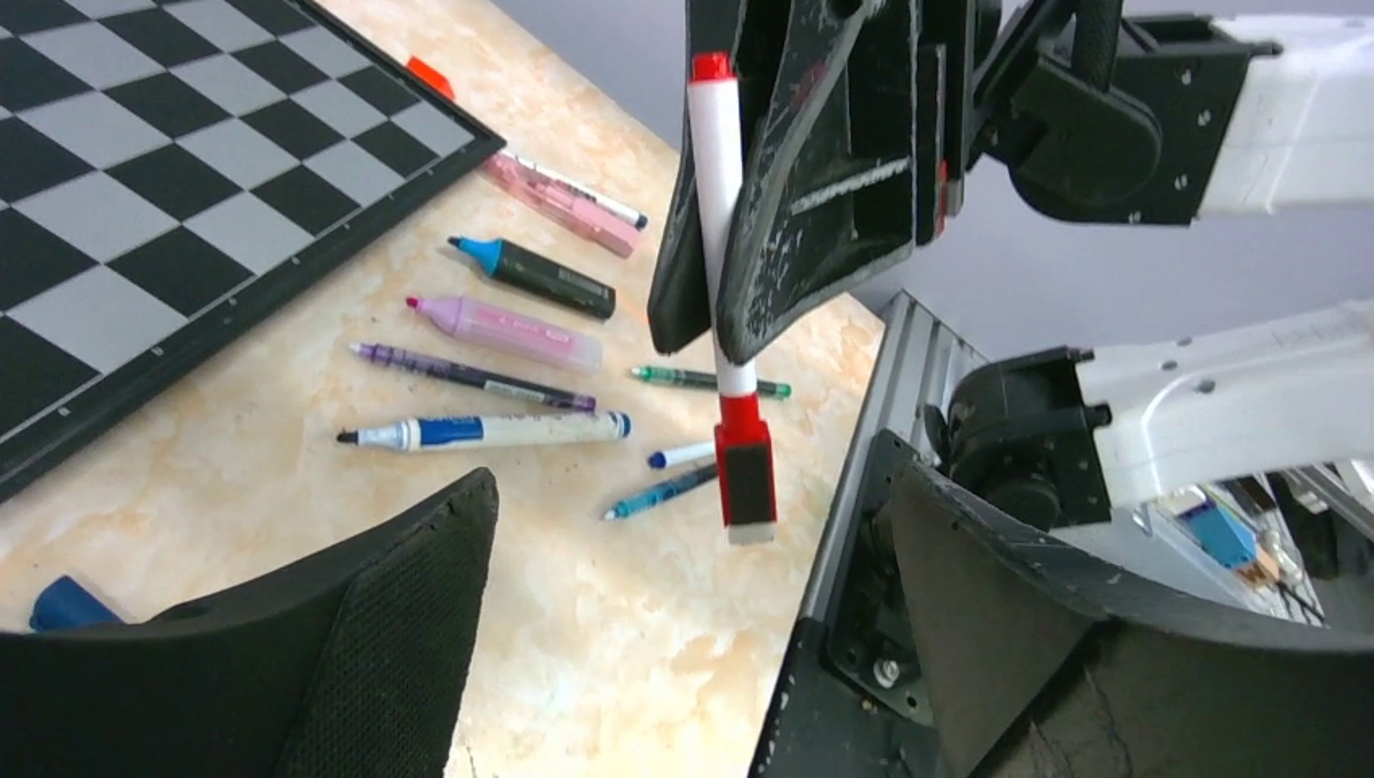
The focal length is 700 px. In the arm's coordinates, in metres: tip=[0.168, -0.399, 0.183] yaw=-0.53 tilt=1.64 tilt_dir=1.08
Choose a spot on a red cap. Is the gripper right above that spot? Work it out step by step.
Red cap: pixel (713, 60)
Spot straight below the gripper: (465, 725)
Offset right in the picture ≈ -0.031 m (measured in the arm's xy plane; from this camera angle, the point appears right of the landing spot)
Offset up in the picture ≈ 0.053 m
Picture right, in the arm's axes = (cos(yaw), sin(yaw)) = (cos(-0.53), sin(-0.53)) = (0.863, -0.506)
Picture up, in the arm's axes = (-sin(yaw), cos(yaw)) = (0.506, 0.863)
Move = offset right × picture right + offset up × picture up = -0.031 × (0.863, -0.506) + 0.053 × (0.506, 0.863) = (0.000, 0.061) m
Target = tip + move = (0.168, -0.399) + (0.000, 0.061) = (0.168, -0.338) m
Distance to move = √(0.000² + 0.061²) = 0.061 m
Lined up (within 0.02 m)? 0.061 ≥ 0.02, so no
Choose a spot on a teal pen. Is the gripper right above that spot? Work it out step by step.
Teal pen: pixel (665, 490)
Spot straight below the gripper: (465, 725)
Offset right in the picture ≈ 0.071 m
Offset up in the picture ≈ 0.125 m
Picture right, in the arm's axes = (cos(yaw), sin(yaw)) = (cos(-0.53), sin(-0.53)) = (0.863, -0.506)
Picture up, in the arm's axes = (-sin(yaw), cos(yaw)) = (0.506, 0.863)
Move = offset right × picture right + offset up × picture up = 0.071 × (0.863, -0.506) + 0.125 × (0.506, 0.863) = (0.125, 0.072) m
Target = tip + move = (0.168, -0.399) + (0.125, 0.072) = (0.293, -0.327) m
Distance to move = √(0.125² + 0.072²) = 0.144 m
Lined up (within 0.02 m)? 0.144 ≥ 0.02, so no
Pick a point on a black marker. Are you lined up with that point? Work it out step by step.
Black marker: pixel (507, 260)
Spot straight below the gripper: (465, 725)
Offset right in the picture ≈ -0.039 m (measured in the arm's xy plane; from this camera angle, the point appears right of the landing spot)
Offset up in the picture ≈ 0.231 m
Picture right, in the arm's axes = (cos(yaw), sin(yaw)) = (cos(-0.53), sin(-0.53)) = (0.863, -0.506)
Picture up, in the arm's axes = (-sin(yaw), cos(yaw)) = (0.506, 0.863)
Move = offset right × picture right + offset up × picture up = -0.039 × (0.863, -0.506) + 0.231 × (0.506, 0.863) = (0.083, 0.219) m
Target = tip + move = (0.168, -0.399) + (0.083, 0.219) = (0.251, -0.180) m
Distance to move = √(0.083² + 0.219²) = 0.234 m
Lined up (within 0.02 m)? 0.234 ≥ 0.02, so no
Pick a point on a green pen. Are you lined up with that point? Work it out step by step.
Green pen: pixel (669, 376)
Spot straight below the gripper: (465, 725)
Offset right in the picture ≈ 0.071 m
Offset up in the picture ≈ 0.206 m
Picture right, in the arm's axes = (cos(yaw), sin(yaw)) = (cos(-0.53), sin(-0.53)) = (0.863, -0.506)
Picture up, in the arm's axes = (-sin(yaw), cos(yaw)) = (0.506, 0.863)
Move = offset right × picture right + offset up × picture up = 0.071 × (0.863, -0.506) + 0.206 × (0.506, 0.863) = (0.166, 0.142) m
Target = tip + move = (0.168, -0.399) + (0.166, 0.142) = (0.334, -0.257) m
Distance to move = √(0.166² + 0.142²) = 0.218 m
Lined up (within 0.02 m)? 0.218 ≥ 0.02, so no
